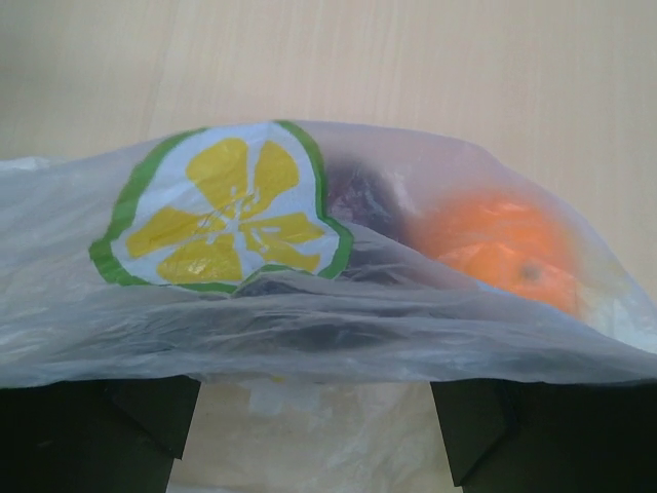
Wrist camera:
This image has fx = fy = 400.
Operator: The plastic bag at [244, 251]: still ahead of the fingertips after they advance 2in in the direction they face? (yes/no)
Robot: No
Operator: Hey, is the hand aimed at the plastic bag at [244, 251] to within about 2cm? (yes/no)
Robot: No
